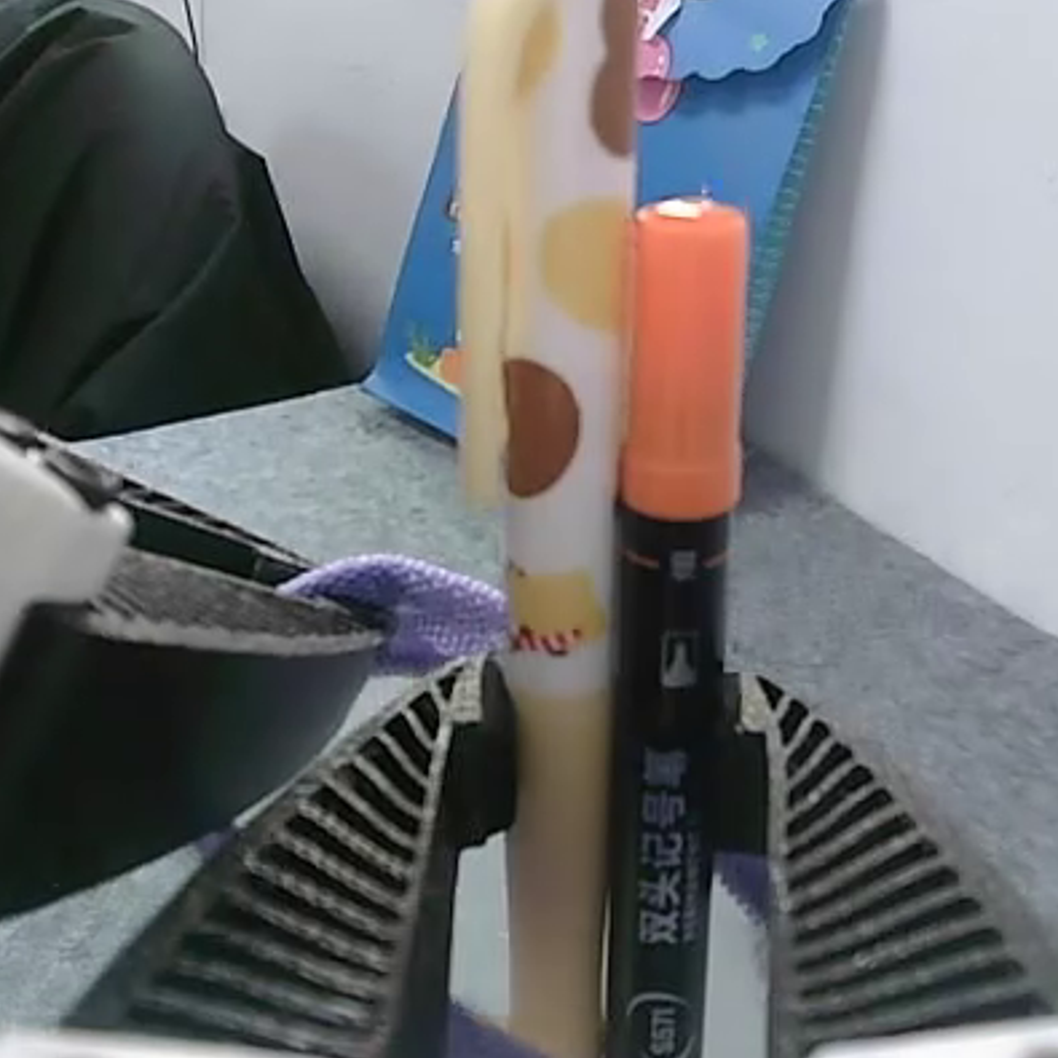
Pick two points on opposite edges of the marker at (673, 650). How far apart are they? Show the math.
Actual size ≈ 1.1 cm
Opposite edges: (617, 648), (724, 653)
Size in pixels = √((724 - 617)² + (653 - 648)²) = 107 px
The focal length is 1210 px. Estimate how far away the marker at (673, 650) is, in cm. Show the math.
Depth = focal length · actual size / size in pixels = 1210 · 1.1 / 107 = 12.4 cm
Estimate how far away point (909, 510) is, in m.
0.548
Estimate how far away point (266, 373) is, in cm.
88.0
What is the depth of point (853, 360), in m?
0.554
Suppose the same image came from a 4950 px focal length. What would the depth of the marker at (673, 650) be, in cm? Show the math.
Depth = focal length · actual size / size in pixels = 4950 · 1.1 / 107 = 50.9 cm
